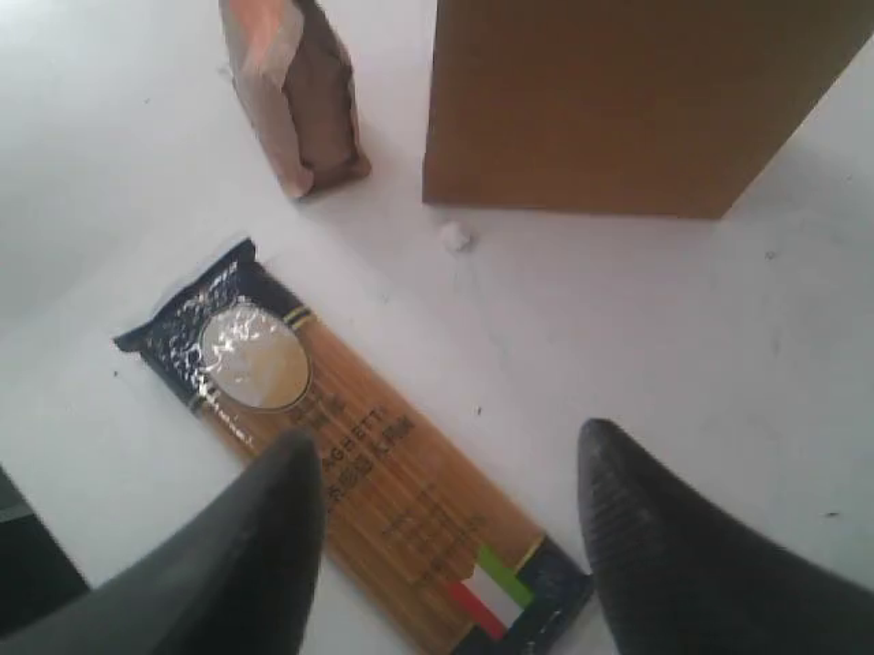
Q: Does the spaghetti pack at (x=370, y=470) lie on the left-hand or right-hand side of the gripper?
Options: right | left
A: left
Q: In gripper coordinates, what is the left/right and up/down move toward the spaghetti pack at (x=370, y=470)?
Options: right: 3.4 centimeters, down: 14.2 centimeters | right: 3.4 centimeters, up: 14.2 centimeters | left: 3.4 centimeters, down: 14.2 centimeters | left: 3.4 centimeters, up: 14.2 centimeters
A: left: 3.4 centimeters, down: 14.2 centimeters
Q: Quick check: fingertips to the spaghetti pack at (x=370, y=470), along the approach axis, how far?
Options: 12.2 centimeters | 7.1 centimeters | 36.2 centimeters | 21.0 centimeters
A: 21.0 centimeters
